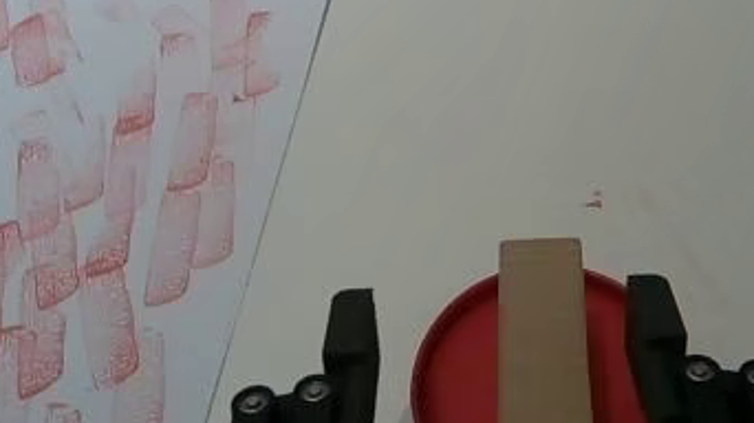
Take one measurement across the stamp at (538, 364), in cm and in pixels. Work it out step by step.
Physical span ~ 1.7 cm
Edges: (499, 364), (587, 364)
Span in the image = 587 - 499 = 88 px
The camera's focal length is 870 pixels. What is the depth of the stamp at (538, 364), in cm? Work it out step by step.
Distance = focal length * physical span / span in the image = 870 * 1.7 / 88 = 16.8 cm
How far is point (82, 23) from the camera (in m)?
0.321
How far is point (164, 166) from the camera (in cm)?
27.2
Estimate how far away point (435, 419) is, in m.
0.198
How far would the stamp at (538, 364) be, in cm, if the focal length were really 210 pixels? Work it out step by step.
Distance = focal length * physical span / span in the image = 210 * 1.7 / 88 = 4.1 cm
